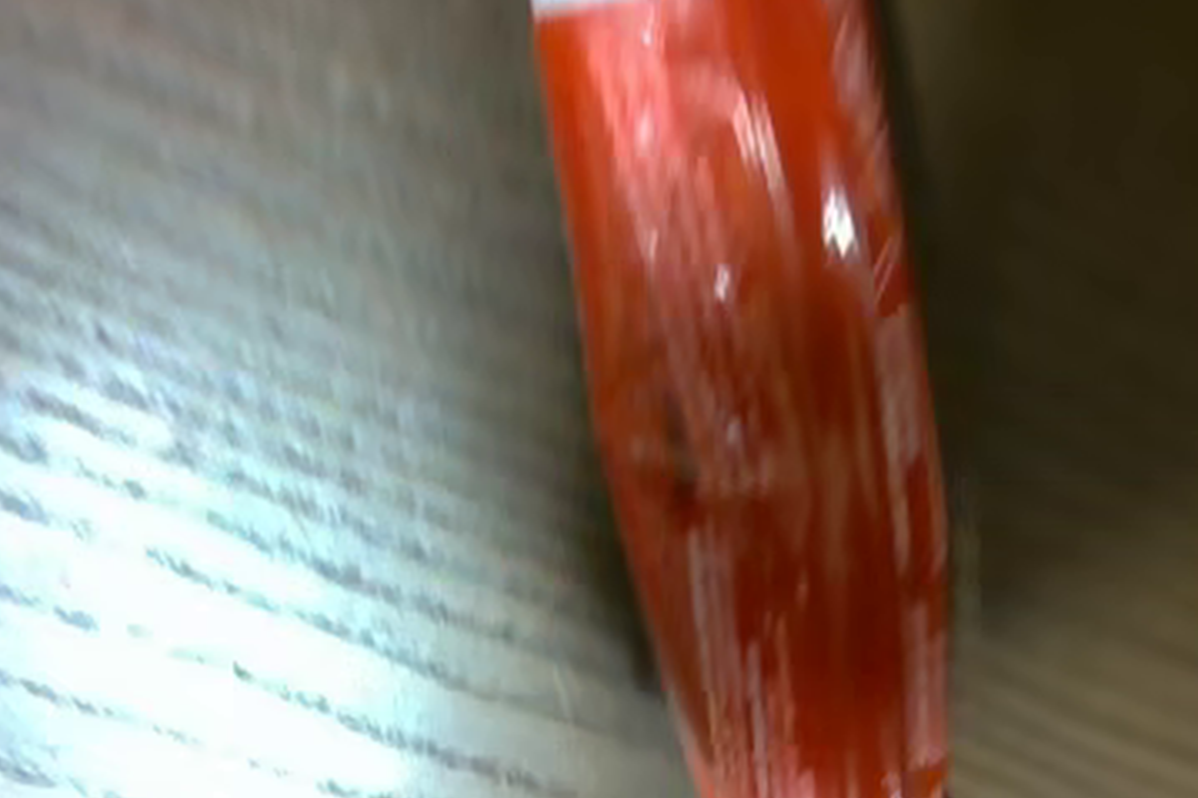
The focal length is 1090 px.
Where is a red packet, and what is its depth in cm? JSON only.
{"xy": [705, 38], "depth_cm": 8.5}
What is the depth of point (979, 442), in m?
0.113
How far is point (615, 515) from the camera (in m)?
0.103
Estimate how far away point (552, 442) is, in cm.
10.6
